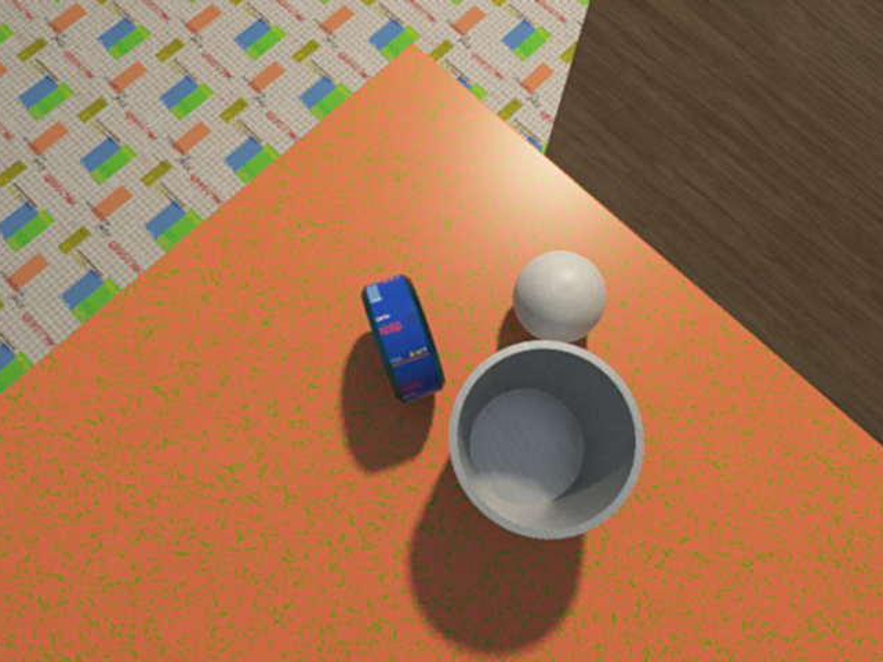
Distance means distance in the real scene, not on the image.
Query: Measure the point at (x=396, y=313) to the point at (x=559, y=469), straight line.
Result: 16.8 centimeters
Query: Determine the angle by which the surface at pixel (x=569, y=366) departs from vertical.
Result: 6°
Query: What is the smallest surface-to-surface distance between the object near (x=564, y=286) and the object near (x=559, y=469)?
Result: 2.1 centimeters
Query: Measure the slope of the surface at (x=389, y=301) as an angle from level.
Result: 23°
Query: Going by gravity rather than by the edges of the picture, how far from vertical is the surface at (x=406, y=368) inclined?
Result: 50°
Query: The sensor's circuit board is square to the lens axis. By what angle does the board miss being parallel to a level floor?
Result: 14°
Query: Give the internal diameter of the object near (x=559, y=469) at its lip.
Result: 10.5 centimeters
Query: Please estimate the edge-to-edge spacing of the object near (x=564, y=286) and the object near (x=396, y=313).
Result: 6.5 centimeters
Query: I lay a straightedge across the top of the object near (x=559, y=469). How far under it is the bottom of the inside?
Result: 9.2 centimeters
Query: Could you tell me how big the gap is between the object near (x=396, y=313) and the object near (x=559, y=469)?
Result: 1.8 centimeters
